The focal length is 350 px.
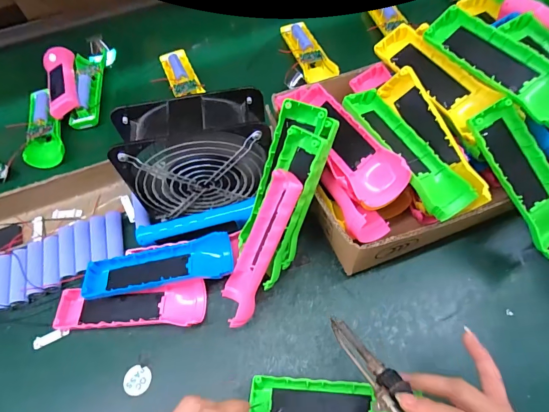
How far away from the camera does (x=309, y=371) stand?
35.1 centimetres

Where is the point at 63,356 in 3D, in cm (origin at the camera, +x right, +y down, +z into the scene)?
(-22.2, 15.8, 37.3)

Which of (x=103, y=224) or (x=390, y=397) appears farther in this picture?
(x=103, y=224)

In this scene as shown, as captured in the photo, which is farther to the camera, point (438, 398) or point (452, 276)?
point (452, 276)

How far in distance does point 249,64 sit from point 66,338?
0.500 metres

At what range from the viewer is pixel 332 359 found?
0.355 meters

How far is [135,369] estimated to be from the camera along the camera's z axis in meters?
0.362

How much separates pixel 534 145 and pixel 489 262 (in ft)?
0.452

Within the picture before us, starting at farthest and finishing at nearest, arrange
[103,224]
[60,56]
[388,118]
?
[60,56]
[103,224]
[388,118]

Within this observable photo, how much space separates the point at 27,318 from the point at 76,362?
0.084 metres

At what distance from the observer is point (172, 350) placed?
14.53 inches

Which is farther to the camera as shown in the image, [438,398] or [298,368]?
[298,368]

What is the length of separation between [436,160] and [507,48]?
125 millimetres

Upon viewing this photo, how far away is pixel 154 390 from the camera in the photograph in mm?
352

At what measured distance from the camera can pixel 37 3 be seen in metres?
0.658

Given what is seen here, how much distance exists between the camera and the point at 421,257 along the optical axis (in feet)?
1.299

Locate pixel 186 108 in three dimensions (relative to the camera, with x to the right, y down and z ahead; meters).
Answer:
(-0.082, -0.091, 0.330)

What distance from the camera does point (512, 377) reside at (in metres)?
0.336

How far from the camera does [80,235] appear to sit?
42.7 cm

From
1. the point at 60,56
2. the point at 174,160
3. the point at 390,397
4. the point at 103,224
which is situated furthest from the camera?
the point at 60,56

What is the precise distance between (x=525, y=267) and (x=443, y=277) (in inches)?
3.60

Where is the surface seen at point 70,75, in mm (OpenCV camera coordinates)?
(-321, -206, 560)

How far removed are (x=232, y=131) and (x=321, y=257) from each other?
0.180 m
